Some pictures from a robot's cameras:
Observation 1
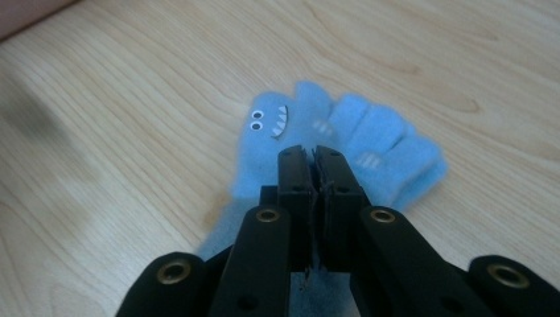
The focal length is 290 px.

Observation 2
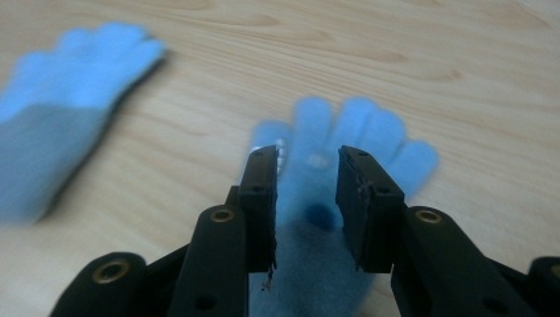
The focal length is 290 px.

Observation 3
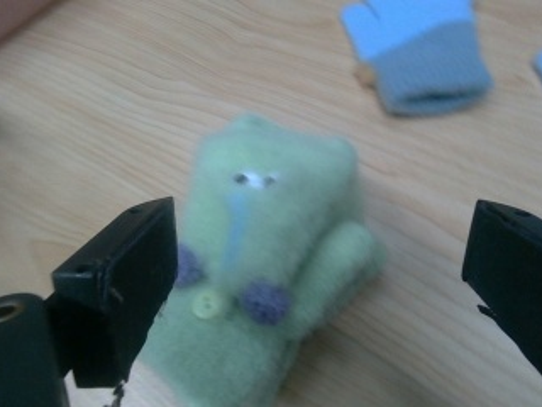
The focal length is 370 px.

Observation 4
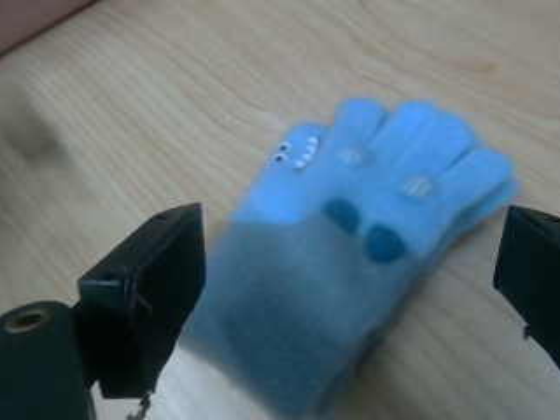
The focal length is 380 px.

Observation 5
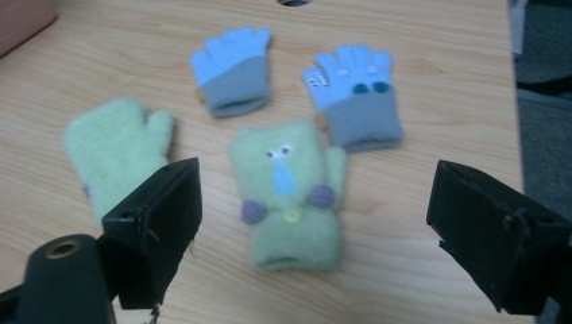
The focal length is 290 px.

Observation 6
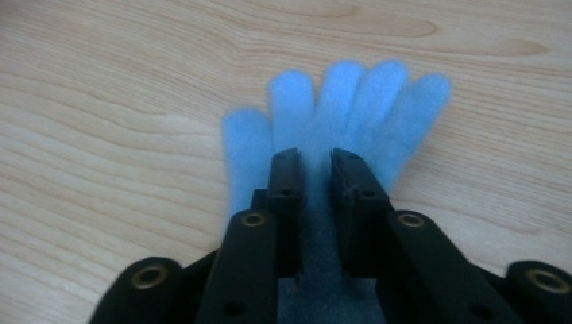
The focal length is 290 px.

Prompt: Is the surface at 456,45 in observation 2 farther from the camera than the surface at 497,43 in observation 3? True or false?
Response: False

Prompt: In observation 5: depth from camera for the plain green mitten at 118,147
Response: About 22.4 centimeters

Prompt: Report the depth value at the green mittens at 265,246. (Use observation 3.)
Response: About 12.8 centimeters

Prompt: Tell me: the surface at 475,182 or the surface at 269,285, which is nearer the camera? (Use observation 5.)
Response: The surface at 475,182

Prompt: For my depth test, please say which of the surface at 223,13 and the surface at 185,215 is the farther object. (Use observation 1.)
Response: The surface at 223,13

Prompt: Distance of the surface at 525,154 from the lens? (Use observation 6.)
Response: About 11.8 centimeters

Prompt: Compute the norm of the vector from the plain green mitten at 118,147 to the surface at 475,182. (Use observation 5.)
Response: About 23.3 centimeters

